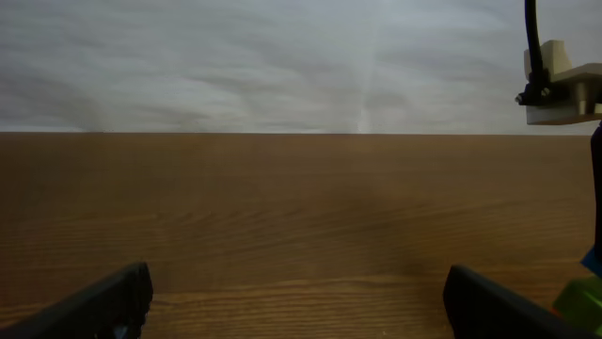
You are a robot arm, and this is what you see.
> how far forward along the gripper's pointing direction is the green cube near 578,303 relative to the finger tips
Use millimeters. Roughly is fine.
approx. 96mm
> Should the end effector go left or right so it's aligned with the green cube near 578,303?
right
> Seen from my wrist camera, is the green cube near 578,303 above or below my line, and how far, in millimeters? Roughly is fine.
down 110mm
